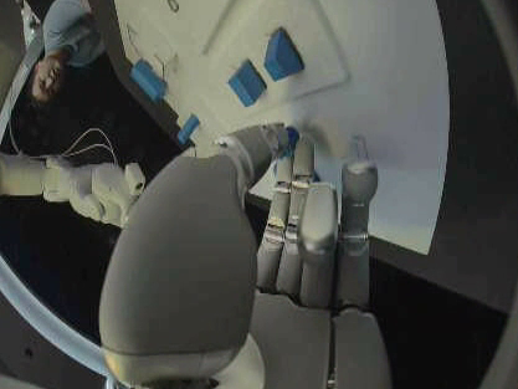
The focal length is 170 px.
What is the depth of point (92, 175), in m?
0.29
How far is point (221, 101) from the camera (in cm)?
18.0
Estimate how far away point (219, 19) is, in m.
0.09
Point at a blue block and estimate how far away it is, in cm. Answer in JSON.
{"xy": [282, 60], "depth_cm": 7.7}
